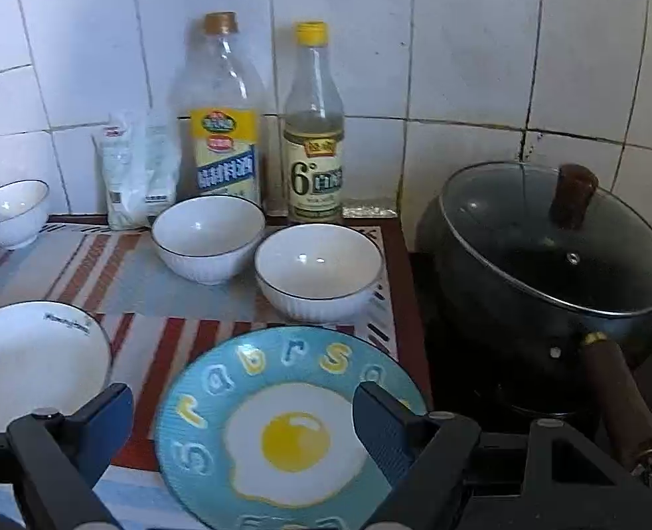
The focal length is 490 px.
Query: Measure the straight-line distance from the egg plate at (288,426) to the white plate at (9,364). (in cm) Reply in plain English.
Result: approx 27.3 centimeters
Query: Range to the egg plate at (288,426), in cm? Reply in plain English.
Result: About 36.7 centimeters.
Query: Estimate how far from the lens the white plate at (9,364) is. (in cm) Reply in plain English.
Result: It's 39.4 centimeters away.
Query: So how far away from us is the point at (241,15) in this picture, in cm? Reply in plain English.
Result: The point at (241,15) sits about 48.4 centimeters away.
